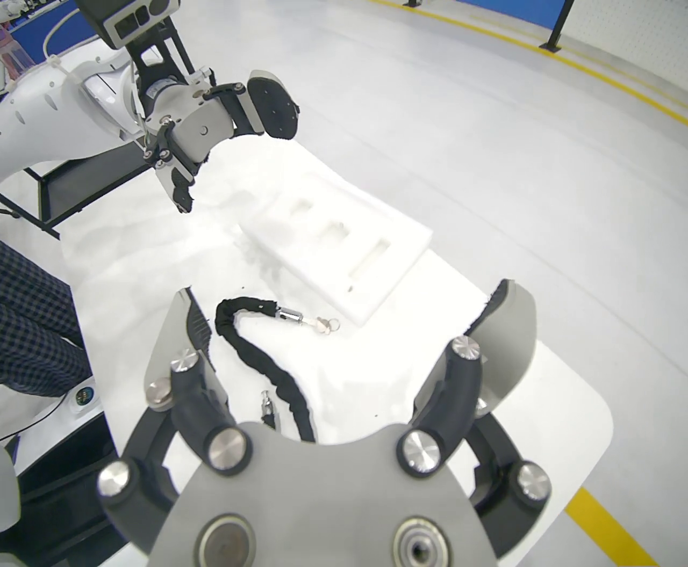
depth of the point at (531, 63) 155.2 cm.
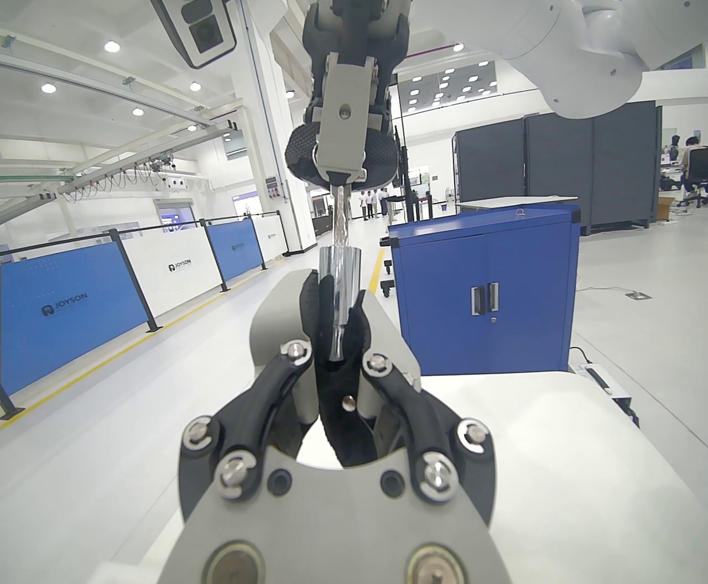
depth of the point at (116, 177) 537.9 cm.
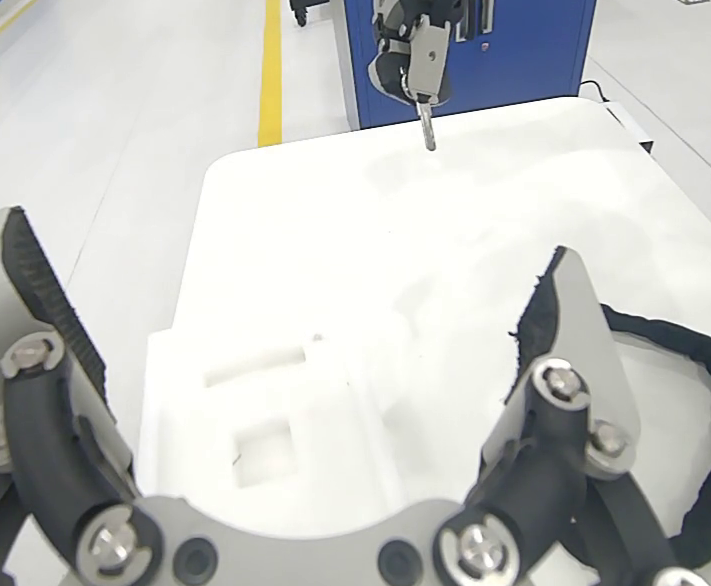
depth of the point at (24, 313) 8.3 cm.
